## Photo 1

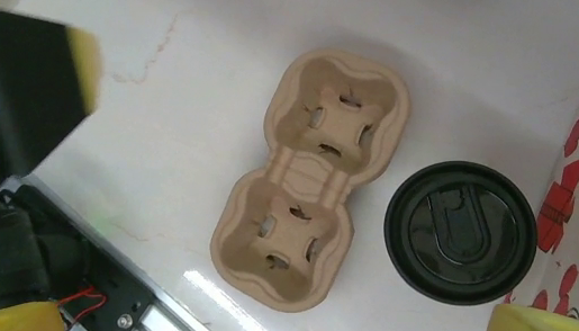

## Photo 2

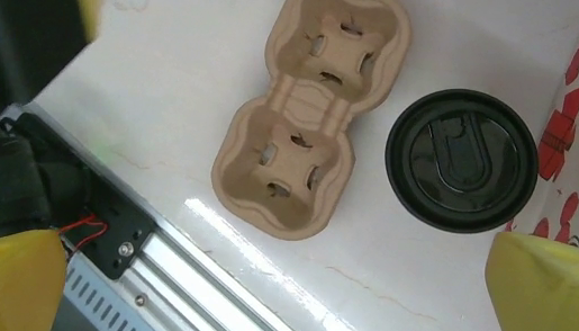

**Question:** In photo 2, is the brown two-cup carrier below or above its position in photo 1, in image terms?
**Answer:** above

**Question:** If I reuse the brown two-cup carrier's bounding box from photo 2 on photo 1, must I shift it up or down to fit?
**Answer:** down

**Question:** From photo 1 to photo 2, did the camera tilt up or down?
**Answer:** down

